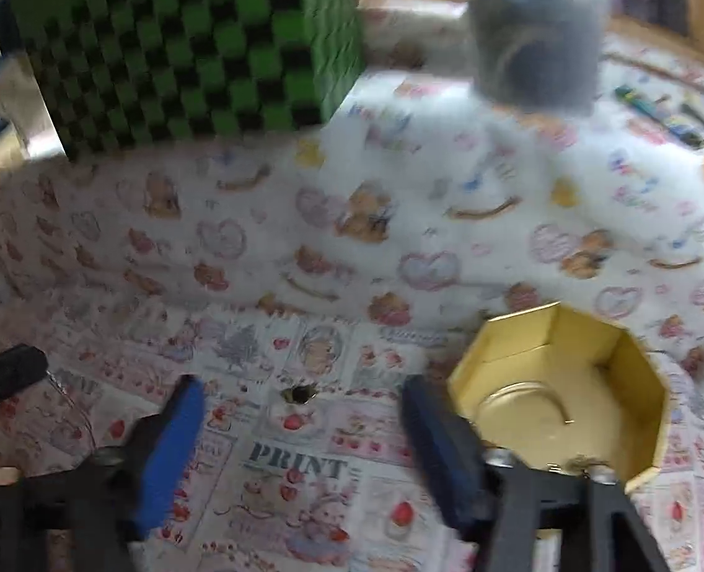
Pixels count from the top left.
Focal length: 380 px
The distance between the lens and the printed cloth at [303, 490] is 6.8 in.
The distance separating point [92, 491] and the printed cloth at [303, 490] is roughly 5.3 in.
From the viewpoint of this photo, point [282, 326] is 10.2 in away.
